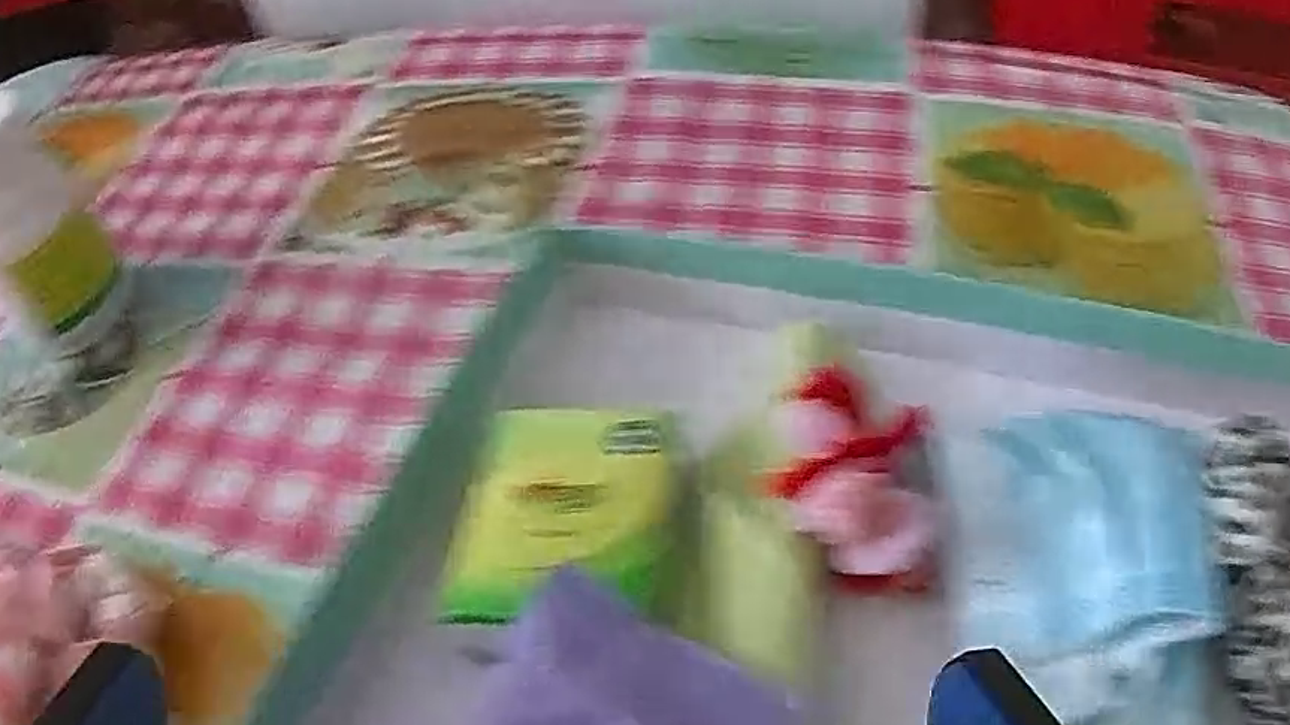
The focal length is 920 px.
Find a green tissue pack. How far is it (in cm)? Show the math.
Position in the image: (567, 510)
Opposite edges: (461, 515), (678, 519)
Span in the image = sqrt((678 - 461)^2 + (519 - 515)^2) = 217 px
Physical span: about 5.0 cm
Distance from the camera = focal length * physical span / span in the image = 920 * 5.0 / 217 = 21.2 cm
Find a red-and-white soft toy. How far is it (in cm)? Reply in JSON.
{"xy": [851, 495], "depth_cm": 18.2}
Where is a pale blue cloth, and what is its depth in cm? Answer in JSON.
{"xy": [1090, 540], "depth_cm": 17.1}
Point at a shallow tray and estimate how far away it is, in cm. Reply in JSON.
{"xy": [510, 361], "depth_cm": 26.3}
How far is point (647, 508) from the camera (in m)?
0.20
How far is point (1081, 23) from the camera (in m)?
0.39
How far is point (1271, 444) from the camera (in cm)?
15.9
